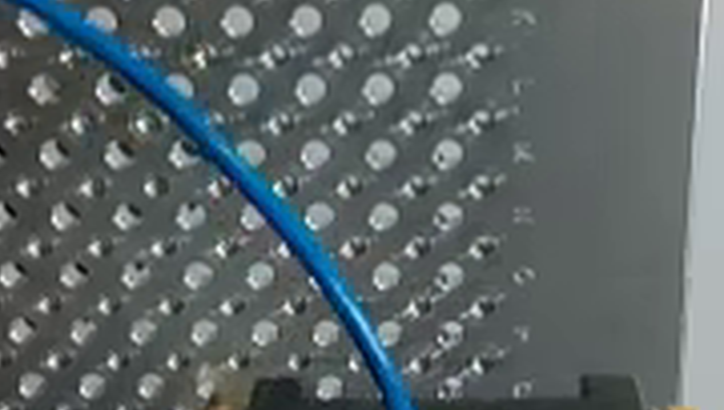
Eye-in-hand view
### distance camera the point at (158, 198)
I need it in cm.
37.8 centimeters

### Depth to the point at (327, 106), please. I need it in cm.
36.1 centimeters

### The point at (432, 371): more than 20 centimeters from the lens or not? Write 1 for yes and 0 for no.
1

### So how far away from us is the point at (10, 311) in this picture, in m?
0.399 meters

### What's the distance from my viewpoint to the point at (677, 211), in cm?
35.8 centimeters

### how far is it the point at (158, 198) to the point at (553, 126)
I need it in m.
0.123 meters

